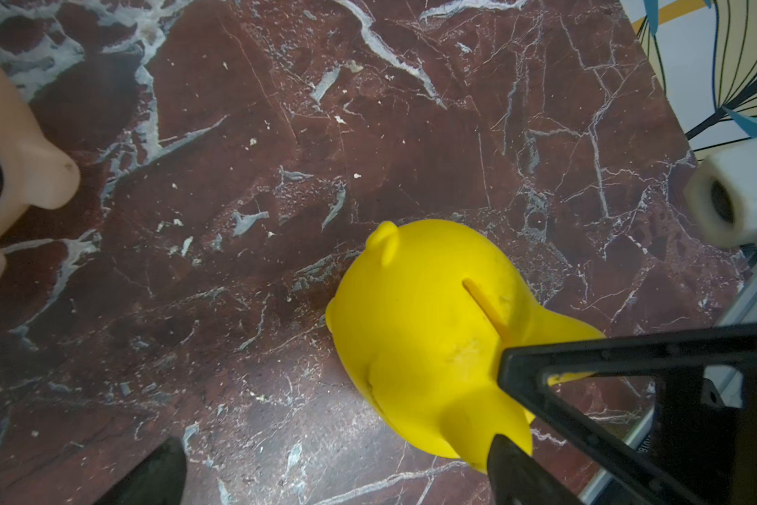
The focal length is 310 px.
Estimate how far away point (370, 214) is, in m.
0.23
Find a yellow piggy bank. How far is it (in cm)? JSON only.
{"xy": [432, 304], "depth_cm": 12.5}
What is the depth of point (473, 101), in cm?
26.2
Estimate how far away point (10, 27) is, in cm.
17.5
